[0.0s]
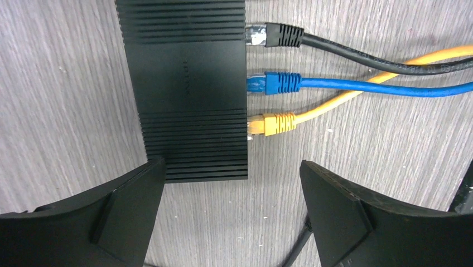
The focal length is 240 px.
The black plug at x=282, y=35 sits five inches from the camera.
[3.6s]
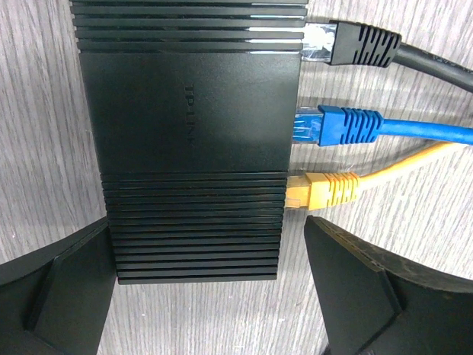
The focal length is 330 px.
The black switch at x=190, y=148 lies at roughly four inches from the camera.
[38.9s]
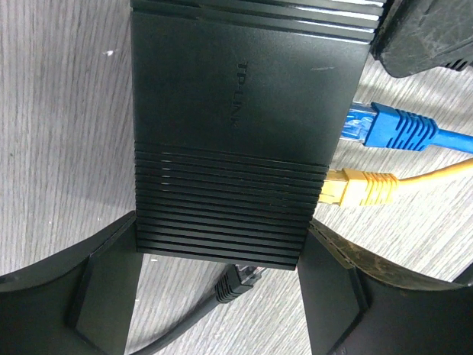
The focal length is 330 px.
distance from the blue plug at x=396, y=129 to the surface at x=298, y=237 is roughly two inches
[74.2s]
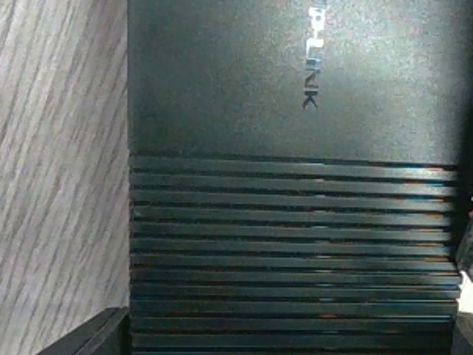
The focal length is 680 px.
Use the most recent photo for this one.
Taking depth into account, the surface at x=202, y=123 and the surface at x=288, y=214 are one inch apart.
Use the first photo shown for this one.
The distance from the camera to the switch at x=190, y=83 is five inches.
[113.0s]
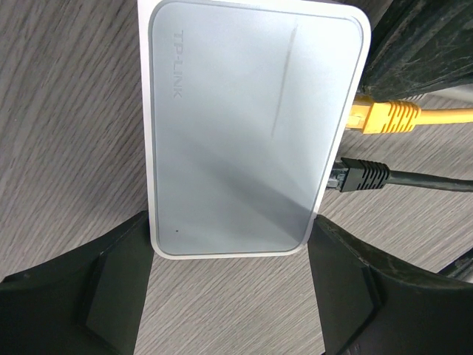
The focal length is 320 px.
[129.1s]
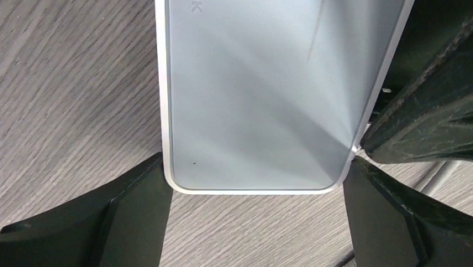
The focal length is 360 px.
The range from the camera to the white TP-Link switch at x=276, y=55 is four inches.
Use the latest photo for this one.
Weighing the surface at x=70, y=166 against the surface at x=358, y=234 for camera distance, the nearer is the surface at x=358, y=234.
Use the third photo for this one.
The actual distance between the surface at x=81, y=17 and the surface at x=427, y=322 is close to five inches.
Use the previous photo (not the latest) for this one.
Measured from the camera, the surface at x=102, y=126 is five inches away.
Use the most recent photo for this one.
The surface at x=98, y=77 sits five inches from the camera.
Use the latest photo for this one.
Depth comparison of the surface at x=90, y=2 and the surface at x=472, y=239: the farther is the surface at x=90, y=2.
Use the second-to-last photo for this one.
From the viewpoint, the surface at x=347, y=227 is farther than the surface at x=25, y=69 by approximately three inches.
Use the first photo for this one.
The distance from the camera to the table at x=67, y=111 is seven inches.
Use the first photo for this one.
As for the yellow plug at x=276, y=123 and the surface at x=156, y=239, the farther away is the surface at x=156, y=239.
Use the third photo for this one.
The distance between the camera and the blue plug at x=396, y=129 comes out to four inches.
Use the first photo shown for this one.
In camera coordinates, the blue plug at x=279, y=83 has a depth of six inches.
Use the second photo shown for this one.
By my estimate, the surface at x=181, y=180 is four inches from the camera.
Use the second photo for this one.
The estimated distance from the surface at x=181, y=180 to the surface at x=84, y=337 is two inches.
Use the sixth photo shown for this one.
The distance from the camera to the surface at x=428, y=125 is four inches.
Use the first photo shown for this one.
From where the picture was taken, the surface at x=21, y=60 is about six inches away.
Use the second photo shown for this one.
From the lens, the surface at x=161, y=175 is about four inches away.
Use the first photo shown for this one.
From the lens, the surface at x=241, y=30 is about five inches away.
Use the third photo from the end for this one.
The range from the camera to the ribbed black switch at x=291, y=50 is five inches.
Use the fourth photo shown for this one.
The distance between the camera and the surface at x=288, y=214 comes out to five inches.
